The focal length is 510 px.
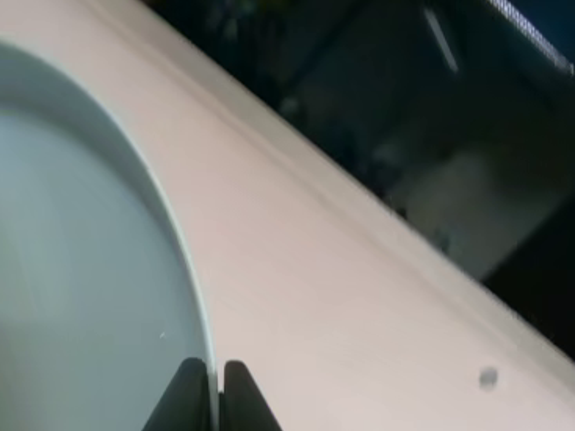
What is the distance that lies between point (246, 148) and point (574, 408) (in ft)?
1.417

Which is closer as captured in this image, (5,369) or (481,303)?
(5,369)

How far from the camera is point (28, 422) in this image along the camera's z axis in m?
0.130

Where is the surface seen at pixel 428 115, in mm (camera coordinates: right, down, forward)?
(499, -364, 1916)

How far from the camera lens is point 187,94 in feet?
1.525

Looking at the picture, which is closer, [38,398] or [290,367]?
[38,398]

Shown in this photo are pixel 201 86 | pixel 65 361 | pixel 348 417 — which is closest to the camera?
pixel 65 361

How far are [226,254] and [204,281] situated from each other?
0.107 feet

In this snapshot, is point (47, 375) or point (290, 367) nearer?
point (47, 375)

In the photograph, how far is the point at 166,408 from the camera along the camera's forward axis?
0.234ft

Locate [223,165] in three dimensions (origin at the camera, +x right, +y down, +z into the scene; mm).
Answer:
(-61, -47, 470)

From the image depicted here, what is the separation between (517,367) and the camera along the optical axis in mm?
550

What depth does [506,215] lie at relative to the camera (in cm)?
202.7

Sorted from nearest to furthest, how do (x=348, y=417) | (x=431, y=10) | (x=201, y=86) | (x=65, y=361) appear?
1. (x=65, y=361)
2. (x=201, y=86)
3. (x=348, y=417)
4. (x=431, y=10)

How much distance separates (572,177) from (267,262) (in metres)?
1.901

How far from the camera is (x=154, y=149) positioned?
1.486 feet

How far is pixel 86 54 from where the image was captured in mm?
440

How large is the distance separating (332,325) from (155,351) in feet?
1.315

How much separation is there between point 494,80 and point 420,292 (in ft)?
5.389

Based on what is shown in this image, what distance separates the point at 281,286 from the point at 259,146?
134 millimetres

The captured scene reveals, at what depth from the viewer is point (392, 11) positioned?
182.4 centimetres

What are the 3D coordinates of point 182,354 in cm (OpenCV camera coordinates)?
(-2.4, 3.2, 11.5)

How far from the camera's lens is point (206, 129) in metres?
0.466
